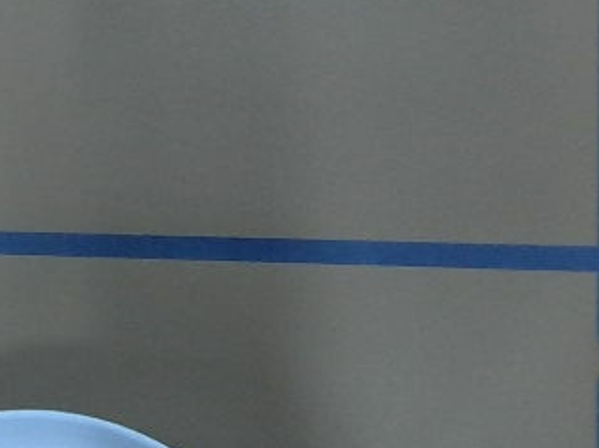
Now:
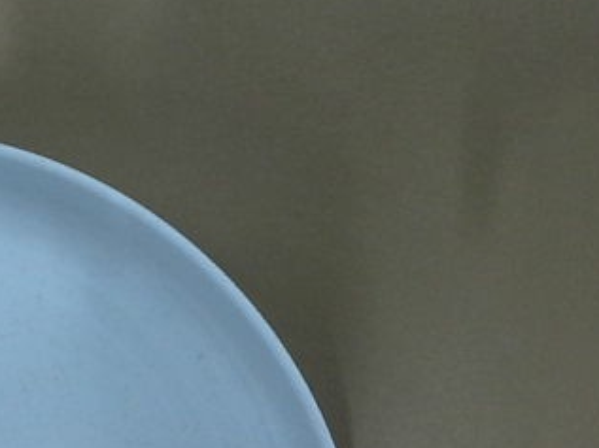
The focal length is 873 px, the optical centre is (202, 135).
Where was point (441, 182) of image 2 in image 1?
[360, 401]
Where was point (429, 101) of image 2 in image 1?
[345, 348]
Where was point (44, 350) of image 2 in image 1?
out of view
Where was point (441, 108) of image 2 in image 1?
[353, 352]
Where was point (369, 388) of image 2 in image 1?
out of view
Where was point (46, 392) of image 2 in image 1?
out of view
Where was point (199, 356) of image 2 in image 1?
out of view
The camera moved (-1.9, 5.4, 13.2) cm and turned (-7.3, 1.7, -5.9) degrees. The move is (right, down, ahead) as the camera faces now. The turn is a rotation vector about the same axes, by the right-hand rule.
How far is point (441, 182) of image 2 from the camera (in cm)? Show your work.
Same point in image 1: (360, 401)
Lens distortion: small
Without the rotation = (360, 401) rotated by (7.3, -1.7, 5.9) degrees = (307, 295)
Shift in x = 307 - 441 = -134 px
Pixels from centre = 307 - 202 = 105 px
Depth = (focal length * move right - pixels from centre * move ahead) / shift = (873 * (-1.9) - 105 * 13.2) / (-134) = (-1658.7 - 1386) / (-134) = -3044.7 / (-134) = 22.7 cm
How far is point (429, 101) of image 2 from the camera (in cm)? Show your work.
Same point in image 1: (345, 348)
Lens distortion: small
Without the rotation = (345, 348) rotated by (7.3, -1.7, 5.9) degrees = (299, 244)
Shift in y = 244 - 101 = 143 px
Pixels from centre = 244 - 135 = 109 px
Depth = (focal length * move down - pixels from centre * move ahead) / shift = (873 * 5.4 - 109 * 13.2) / 143 = (4714.2 - 1438.8) / 143 = 3275.4 / 143 = 22.9 cm
